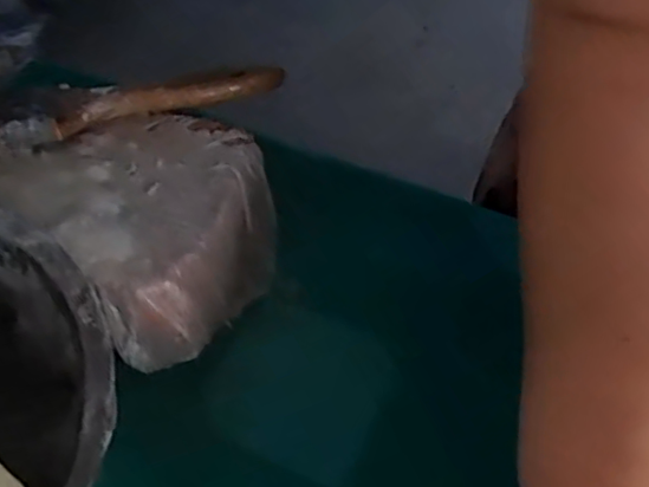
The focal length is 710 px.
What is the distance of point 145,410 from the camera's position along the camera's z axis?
31.0 centimetres

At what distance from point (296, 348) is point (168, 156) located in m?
0.113

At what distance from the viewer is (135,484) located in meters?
0.295

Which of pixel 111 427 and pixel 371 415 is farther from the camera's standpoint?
pixel 371 415

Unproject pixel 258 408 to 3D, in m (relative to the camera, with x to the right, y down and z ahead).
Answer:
(-0.030, 0.075, 0.321)

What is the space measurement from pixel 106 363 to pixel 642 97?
21.2 cm

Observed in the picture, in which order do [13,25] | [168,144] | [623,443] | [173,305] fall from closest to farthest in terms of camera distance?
1. [623,443]
2. [173,305]
3. [168,144]
4. [13,25]

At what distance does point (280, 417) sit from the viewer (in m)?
0.320

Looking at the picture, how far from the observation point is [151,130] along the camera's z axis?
1.199ft

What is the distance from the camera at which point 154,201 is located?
32.8cm

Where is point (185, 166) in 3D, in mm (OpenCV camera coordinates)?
(-68, -37, 342)

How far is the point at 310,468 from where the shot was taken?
0.312 m

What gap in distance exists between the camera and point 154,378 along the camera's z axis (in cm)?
32.6

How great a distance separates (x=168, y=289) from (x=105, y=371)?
0.186 feet

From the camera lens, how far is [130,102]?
367mm

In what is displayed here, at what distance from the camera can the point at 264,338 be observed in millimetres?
344

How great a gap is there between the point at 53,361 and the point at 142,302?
0.047 meters

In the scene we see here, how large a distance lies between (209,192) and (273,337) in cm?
7.6

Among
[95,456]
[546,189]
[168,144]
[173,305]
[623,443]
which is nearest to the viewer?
[623,443]

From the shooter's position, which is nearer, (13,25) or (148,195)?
(148,195)

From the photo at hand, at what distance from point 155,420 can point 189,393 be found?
0.064 ft

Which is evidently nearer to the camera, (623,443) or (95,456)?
(623,443)

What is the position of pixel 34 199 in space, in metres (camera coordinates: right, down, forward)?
(-0.134, -0.020, 0.325)
